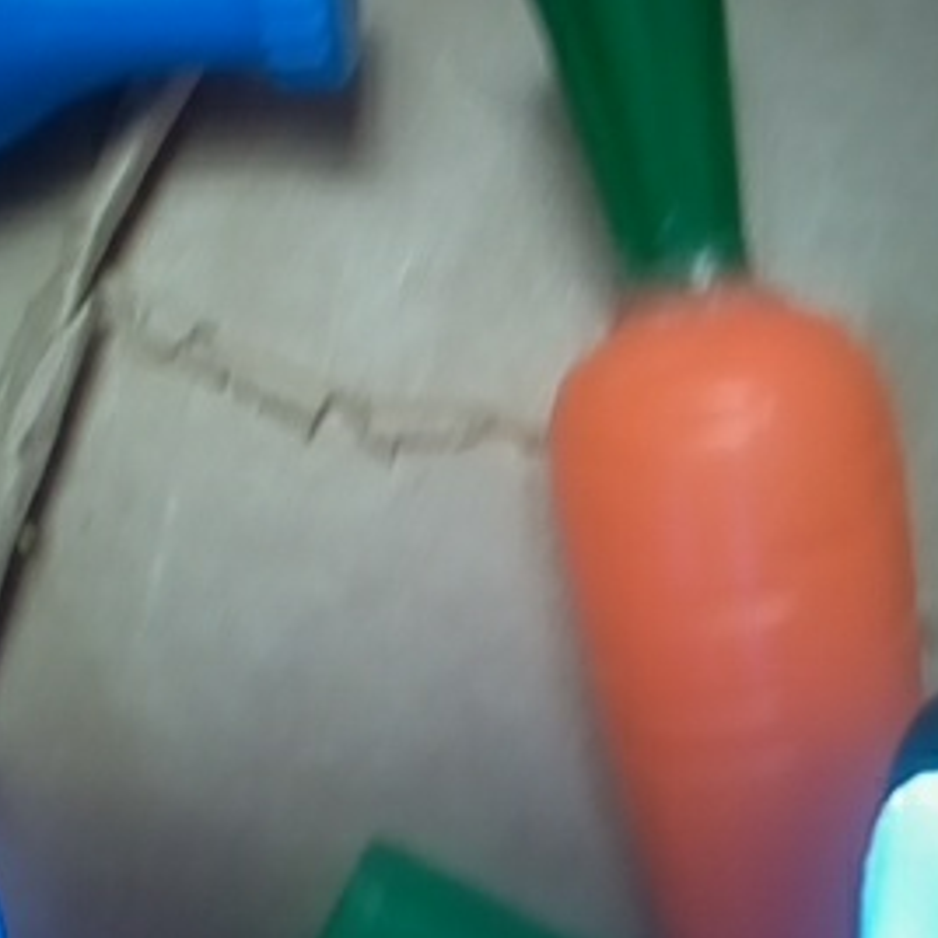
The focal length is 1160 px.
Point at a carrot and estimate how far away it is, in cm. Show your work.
Pixel: (726, 439)
Edge pixels: (573, 586), (907, 549)
Span in pixels = sqrt((907 - 573)**2 + (586 - 549)**2) = 336 px
Actual span ~ 2.6 cm
Distance from the camera = focal length * actual span / span in pixels = 1160 * 2.6 / 336 = 9.0 cm
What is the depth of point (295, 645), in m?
0.115
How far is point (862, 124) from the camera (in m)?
0.114
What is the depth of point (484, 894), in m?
0.109
